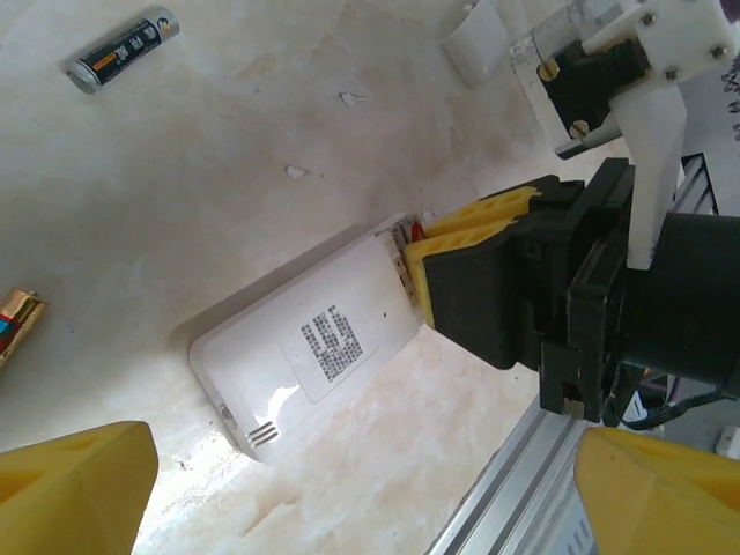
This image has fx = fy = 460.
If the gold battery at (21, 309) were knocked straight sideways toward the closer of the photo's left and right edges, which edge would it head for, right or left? Left.
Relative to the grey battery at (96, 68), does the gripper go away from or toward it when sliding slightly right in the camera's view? Away from.
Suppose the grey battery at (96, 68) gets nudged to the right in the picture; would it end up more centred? Yes.
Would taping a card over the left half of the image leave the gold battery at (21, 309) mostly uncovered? No.
